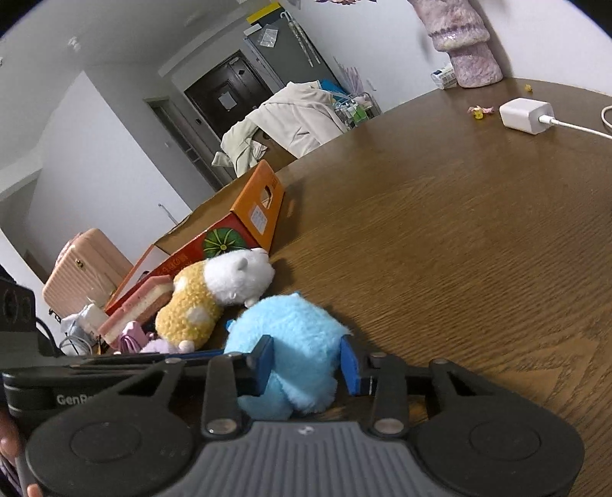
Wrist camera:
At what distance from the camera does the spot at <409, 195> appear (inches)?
about 10.2 inches

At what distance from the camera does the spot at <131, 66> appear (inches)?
about 98.1 inches

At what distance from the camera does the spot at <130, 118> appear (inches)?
about 90.1 inches

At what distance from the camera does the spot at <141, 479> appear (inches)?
about 1.4 inches

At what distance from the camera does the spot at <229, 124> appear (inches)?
about 163.7 inches

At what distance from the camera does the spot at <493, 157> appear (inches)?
about 8.8 inches

